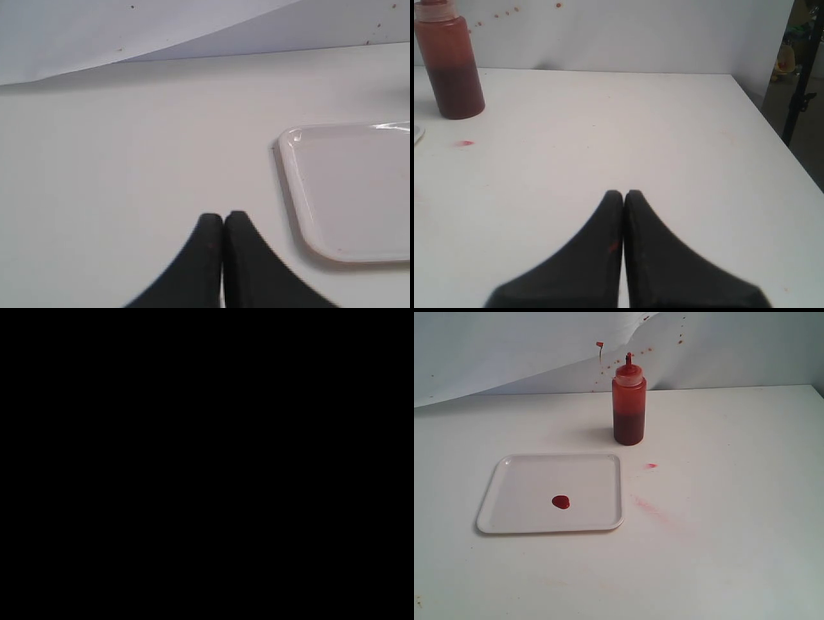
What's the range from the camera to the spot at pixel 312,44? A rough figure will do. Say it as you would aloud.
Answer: sixty-seven centimetres
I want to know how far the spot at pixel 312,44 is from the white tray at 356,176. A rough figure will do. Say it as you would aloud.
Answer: thirty-three centimetres
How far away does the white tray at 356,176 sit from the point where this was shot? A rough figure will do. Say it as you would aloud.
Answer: forty-one centimetres
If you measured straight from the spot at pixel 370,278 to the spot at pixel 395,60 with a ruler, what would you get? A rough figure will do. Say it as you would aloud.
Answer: forty-two centimetres
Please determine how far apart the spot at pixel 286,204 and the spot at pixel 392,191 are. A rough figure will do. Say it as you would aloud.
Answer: ten centimetres
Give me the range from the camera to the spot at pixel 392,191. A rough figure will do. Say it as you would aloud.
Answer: thirty-nine centimetres
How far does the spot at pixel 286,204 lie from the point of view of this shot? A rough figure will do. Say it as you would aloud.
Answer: thirty-nine centimetres
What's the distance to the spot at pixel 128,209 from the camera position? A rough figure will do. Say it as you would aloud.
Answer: forty centimetres
